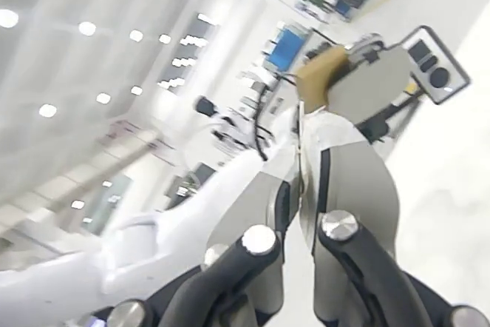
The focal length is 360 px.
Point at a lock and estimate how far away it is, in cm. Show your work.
Pixel: (323, 74)
Edges: (297, 93), (348, 65)
Size in pixels = √((348 - 297)² + (93 - 65)²) = 58 px
Physical size ≈ 3.5 cm
Depth = focal length · physical size / size in pixels = 360 · 3.5 / 58 = 21.7 cm
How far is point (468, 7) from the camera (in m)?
2.480
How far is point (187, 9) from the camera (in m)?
6.545
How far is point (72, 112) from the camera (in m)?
5.357
